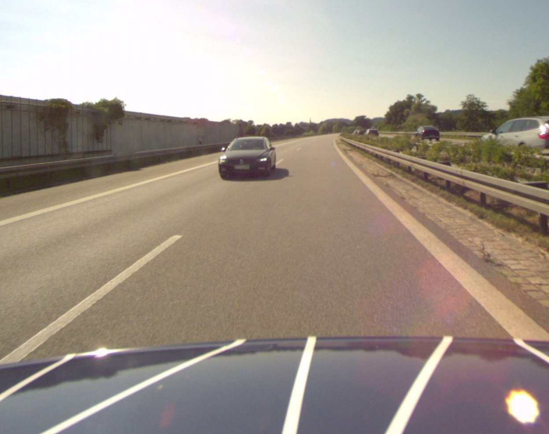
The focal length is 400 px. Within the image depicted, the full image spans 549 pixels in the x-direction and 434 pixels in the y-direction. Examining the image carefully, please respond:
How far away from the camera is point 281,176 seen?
15493 millimetres

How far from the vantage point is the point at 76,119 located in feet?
60.8

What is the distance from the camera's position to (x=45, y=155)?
1689 cm

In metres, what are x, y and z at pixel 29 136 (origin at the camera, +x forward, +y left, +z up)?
(15.89, 9.20, 3.16)

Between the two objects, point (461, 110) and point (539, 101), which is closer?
point (539, 101)

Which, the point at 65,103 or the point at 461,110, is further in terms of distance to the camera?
the point at 461,110

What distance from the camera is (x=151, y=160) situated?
24386 millimetres

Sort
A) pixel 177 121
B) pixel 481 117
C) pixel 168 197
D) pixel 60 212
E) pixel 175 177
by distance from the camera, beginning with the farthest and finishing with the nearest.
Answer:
pixel 481 117 → pixel 177 121 → pixel 175 177 → pixel 168 197 → pixel 60 212

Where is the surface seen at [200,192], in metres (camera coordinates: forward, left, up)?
(12.15, 2.11, 0.80)

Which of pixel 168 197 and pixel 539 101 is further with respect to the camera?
pixel 539 101

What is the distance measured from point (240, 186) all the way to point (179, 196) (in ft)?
7.48

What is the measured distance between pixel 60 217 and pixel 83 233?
1988mm

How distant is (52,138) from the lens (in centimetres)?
1718

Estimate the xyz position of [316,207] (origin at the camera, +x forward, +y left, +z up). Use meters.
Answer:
(9.00, -0.98, 0.25)

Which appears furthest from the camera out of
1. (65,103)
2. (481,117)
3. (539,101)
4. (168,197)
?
(481,117)

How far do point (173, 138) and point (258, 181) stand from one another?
1912cm

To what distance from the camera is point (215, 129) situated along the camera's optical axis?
142 ft

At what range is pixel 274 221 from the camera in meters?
7.85

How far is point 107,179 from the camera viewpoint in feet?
53.6

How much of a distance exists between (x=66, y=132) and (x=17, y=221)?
10.7m

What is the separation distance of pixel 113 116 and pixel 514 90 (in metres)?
55.5

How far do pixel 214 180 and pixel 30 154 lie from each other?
7.23 metres

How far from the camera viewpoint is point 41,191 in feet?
45.2
